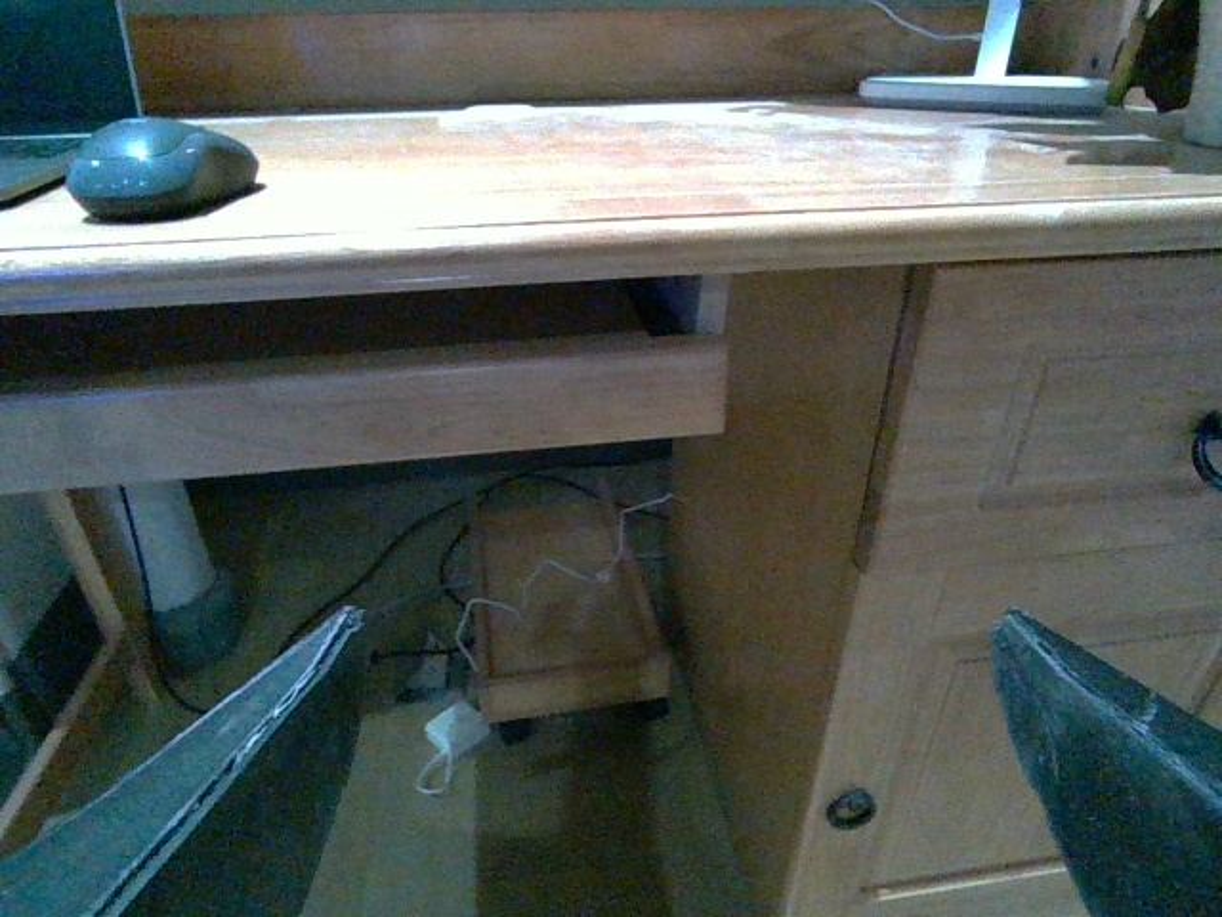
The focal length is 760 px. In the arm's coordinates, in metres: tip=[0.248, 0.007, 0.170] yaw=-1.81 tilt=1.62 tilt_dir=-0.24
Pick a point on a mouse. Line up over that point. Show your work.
Mouse: at (159, 169)
Where the gripper would land: (670, 695)
Error right in the image ≈ -0.201 m
Error up in the image ≈ 0.264 m
Image right, in the arm's axes = (cos(yaw), sin(yaw)) = (cos(-1.81), sin(-1.81)) = (-0.237, -0.972)
Image up, in the arm's axes = (-sin(yaw), cos(yaw)) = (0.972, -0.237)
Move = error right * image right + error up * image up = -0.201 * (-0.237, -0.972) + 0.264 * (0.972, -0.237) = (0.304, 0.133) m
Target = tip + move = (0.248, 0.007) + (0.304, 0.133) = (0.552, 0.140) m
Distance to move = sqrt(0.304^2 + 0.133^2) = 0.332 m
Lined up before the move (within 0.02 m)? 0.332 >= 0.02, so no
